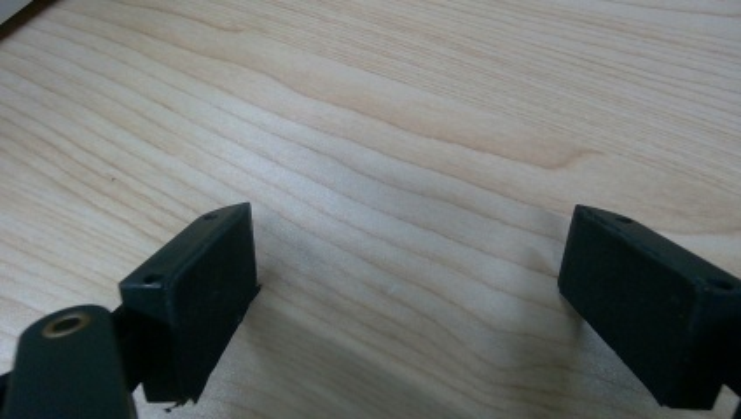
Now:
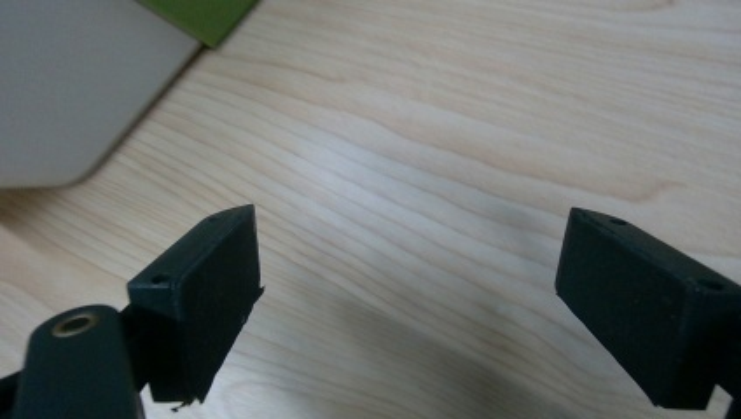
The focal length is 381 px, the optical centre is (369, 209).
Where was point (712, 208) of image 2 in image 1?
[627, 177]
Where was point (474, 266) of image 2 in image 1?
[368, 238]
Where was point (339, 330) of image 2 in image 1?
hidden
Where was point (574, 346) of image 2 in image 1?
[476, 330]
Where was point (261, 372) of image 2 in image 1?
hidden
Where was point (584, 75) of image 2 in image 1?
[503, 38]
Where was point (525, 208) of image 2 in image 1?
[431, 174]
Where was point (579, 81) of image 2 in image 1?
[498, 43]
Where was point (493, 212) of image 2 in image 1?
[395, 177]
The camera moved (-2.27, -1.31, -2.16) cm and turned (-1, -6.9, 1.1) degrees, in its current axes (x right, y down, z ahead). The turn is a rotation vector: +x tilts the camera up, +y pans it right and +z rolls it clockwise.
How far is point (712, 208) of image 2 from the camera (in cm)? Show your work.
Match in image 1: (627, 177)
Lens distortion: small
With the camera's turn undone = (627, 177) rotated by (1, 6.9, -1.1) degrees = (700, 161)
Disparity in y = 161 - 208 = -47 px
Pixels from centre = 161 - 209 = -48 px
Depth = (focal length · move down - pixels from centre · move ahead) / disparity = (381 · (-1.31) - (-48) · (-2.16)) / (-47) = (-499.11 - 103.68) / (-47) = -602.79 / (-47) = 12.8 cm
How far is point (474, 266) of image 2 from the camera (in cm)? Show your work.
Match in image 1: (368, 238)
Lens distortion: small
With the camera's turn undone = (368, 238) rotated by (1, 6.9, -1.1) degrees = (415, 231)
Disparity in x = 415 - 474 = -59 px
Pixels from centre = 415 - 369 = 46 px
Depth = (focal length · move right - pixels from centre · move ahead) / disparity = (381 · (-2.27) - 46 · (-2.16)) / (-59) = (-864.87 - (-99.36)) / (-59) = -765.51 / (-59) = 13.0 cm
